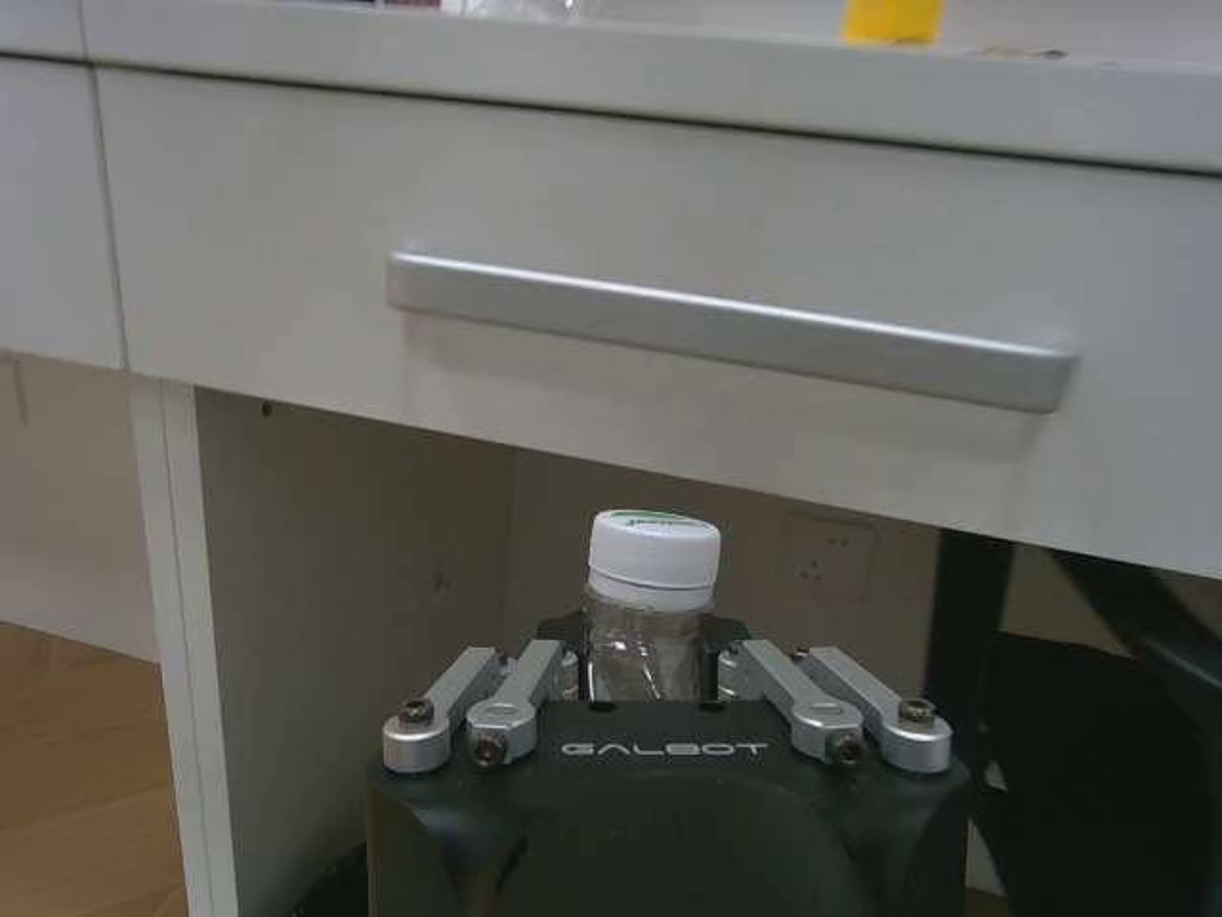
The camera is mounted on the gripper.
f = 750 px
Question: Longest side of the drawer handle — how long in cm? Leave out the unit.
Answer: 22.2

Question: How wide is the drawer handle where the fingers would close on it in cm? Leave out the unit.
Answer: 2.0

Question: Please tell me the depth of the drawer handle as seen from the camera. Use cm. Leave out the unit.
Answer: 24.3

